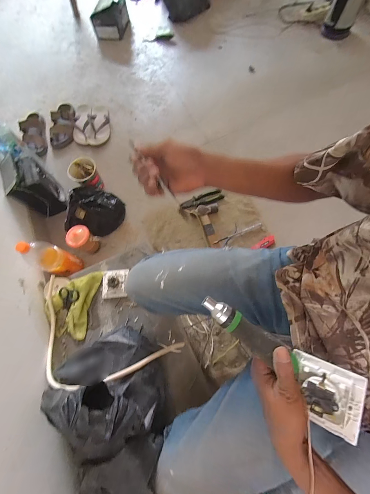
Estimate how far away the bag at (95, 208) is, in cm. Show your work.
Endpoints: (67, 211), (125, 211)
True size ~ 22.7 cm
Size in the image = 125 - 67 = 58 px
Focal length ~ 210 px
Distance = focal length * true size / size in the image = 210 * 22.7 / 58 = 82.2 cm
